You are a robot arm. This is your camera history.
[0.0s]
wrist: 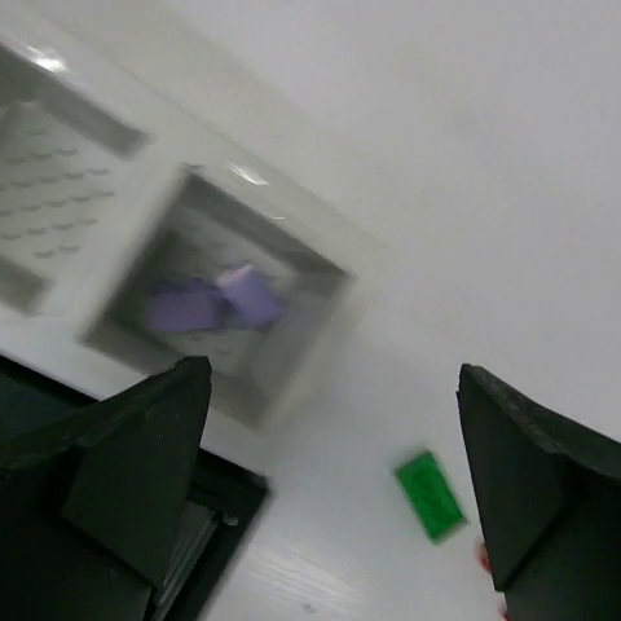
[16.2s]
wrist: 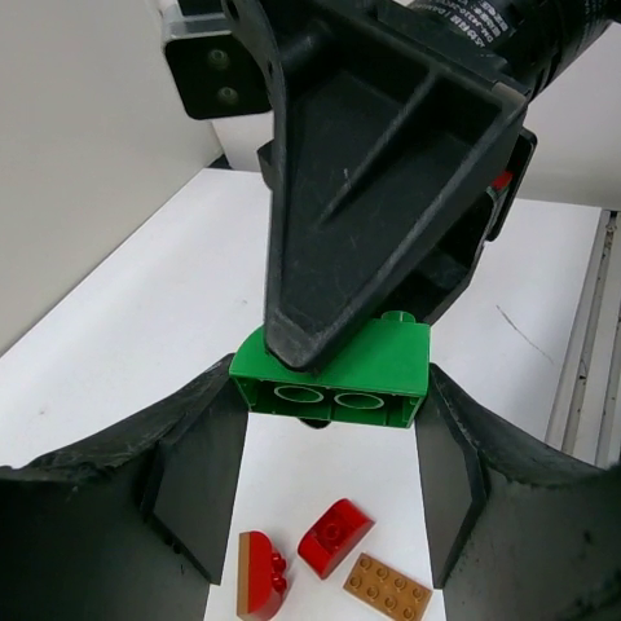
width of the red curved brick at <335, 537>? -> 1.5 in
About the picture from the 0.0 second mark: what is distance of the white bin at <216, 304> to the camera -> 10.6 in
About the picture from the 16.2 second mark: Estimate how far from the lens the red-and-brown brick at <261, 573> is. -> 15.8 in
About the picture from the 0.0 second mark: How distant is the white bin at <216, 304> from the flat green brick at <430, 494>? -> 8.3 in
